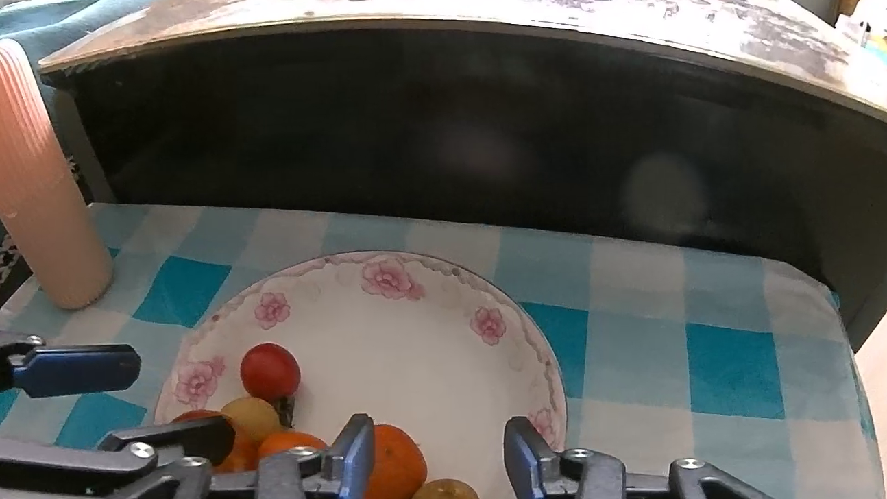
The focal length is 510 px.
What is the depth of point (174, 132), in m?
0.301
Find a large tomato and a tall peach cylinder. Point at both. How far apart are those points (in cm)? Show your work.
Large tomato: pixel (269, 367), depth ≈ 22.3 cm
Tall peach cylinder: pixel (17, 156), depth ≈ 20.4 cm
Gap in the image plane ≈ 19.4 cm
Depth gap = 22.3 − 20.4 = 1.9 cm
Straight-line distance = √(gap in the image plane² + depth gap²) = √(19.4² + 1.9²) = 19.5 cm
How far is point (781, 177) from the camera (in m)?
0.229
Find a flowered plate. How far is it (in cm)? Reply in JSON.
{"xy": [413, 342], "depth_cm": 25.1}
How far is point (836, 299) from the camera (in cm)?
26.8
